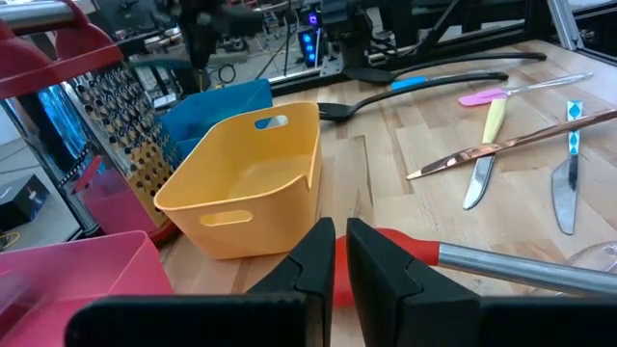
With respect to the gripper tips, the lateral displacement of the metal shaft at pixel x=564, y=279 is 13.8 centimeters right.
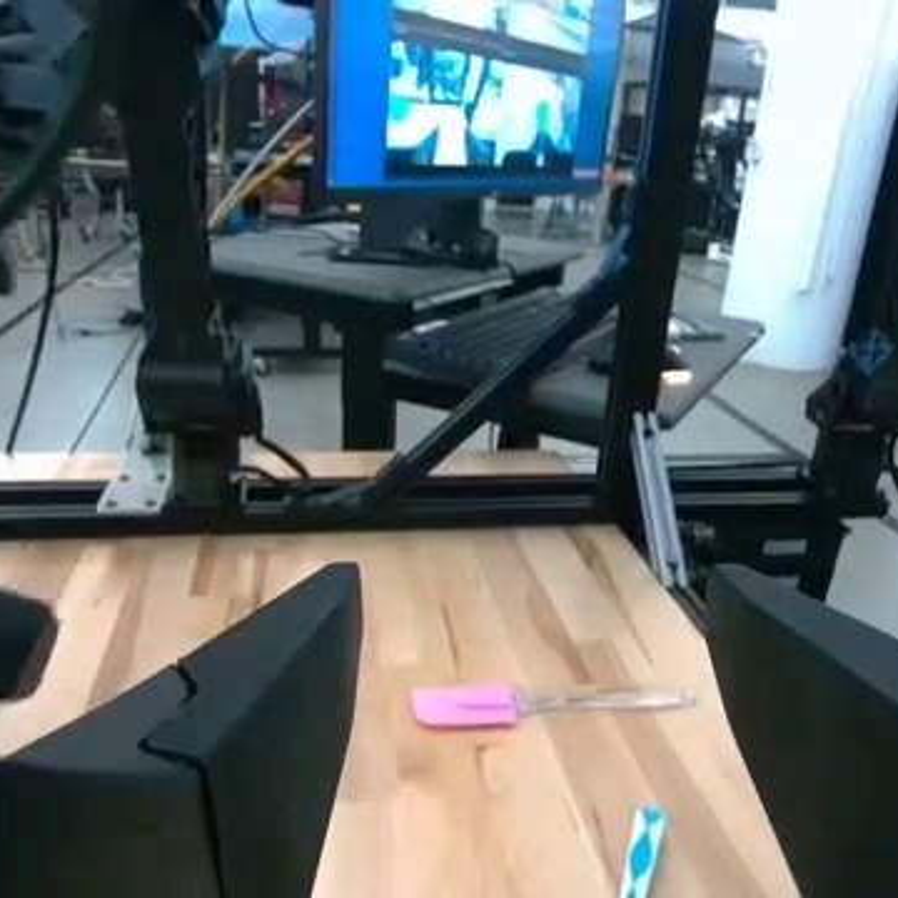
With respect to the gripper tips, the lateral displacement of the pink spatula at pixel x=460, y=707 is 1.3 centimeters left.
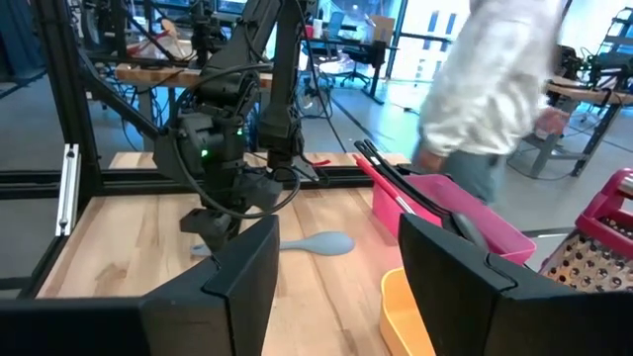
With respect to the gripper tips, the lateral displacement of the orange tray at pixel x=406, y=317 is 11.8 centimeters right.
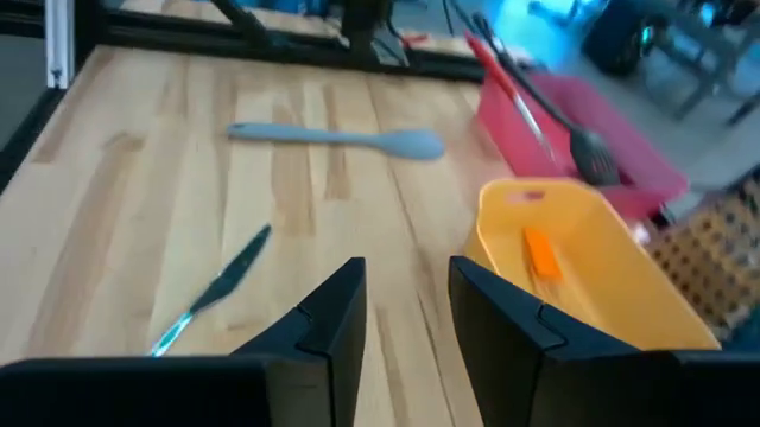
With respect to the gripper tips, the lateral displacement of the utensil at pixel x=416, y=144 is 4.0 centimeters right.
